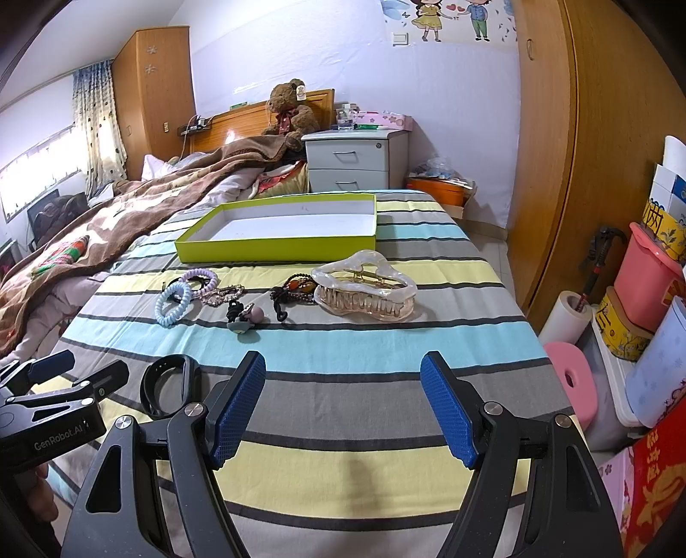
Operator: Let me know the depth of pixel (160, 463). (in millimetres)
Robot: About 119 millimetres
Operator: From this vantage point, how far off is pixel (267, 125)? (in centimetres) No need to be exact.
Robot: About 153 centimetres
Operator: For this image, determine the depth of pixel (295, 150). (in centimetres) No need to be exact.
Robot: About 117 centimetres
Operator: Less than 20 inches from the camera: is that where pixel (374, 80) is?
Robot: No
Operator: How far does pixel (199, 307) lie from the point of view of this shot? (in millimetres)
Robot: About 255 millimetres
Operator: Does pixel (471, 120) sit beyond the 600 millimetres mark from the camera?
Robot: Yes
